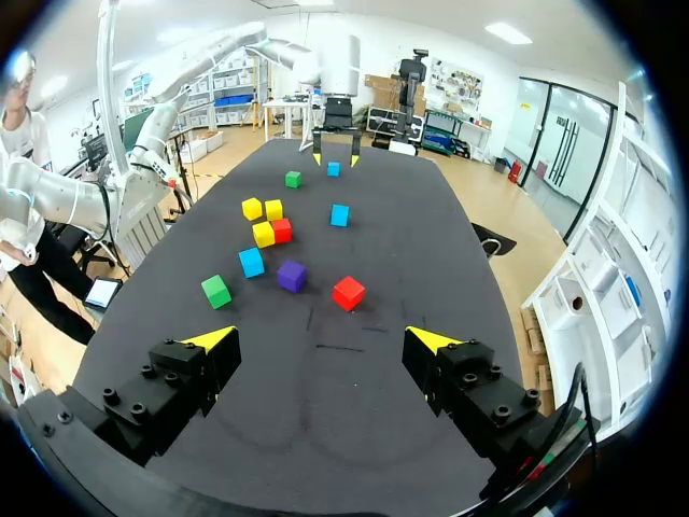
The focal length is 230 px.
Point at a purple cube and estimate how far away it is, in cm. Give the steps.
Position in the image: (291, 274)
Endpoints: (285, 288), (298, 263)
Span in the image = √((298 − 285)² + (288 − 263)²) = 28 px
Real span ≈ 4.0 cm
Distance = focal length × real span / span in the image = 230 × 4.0 / 28 = 32.9 cm
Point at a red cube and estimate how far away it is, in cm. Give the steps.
Position in the image: (348, 293)
Endpoints: (338, 303), (359, 282)
Span in the image = √((359 − 338)² + (303 − 282)²) = 30 px
Real span ≈ 4.0 cm
Distance = focal length × real span / span in the image = 230 × 4.0 / 30 = 30.7 cm
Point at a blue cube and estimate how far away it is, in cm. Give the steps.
Position in the image: (250, 257)
Endpoints: (248, 250), (256, 275)
Span in the image = √((256 − 248)² + (275 − 250)²) = 26 px
Real span ≈ 3.8 cm
Distance = focal length × real span / span in the image = 230 × 3.8 / 26 = 33.6 cm
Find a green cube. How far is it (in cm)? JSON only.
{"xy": [216, 291], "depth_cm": 27.0}
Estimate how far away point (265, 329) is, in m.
0.270
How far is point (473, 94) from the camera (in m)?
2.971
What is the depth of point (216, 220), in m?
0.431
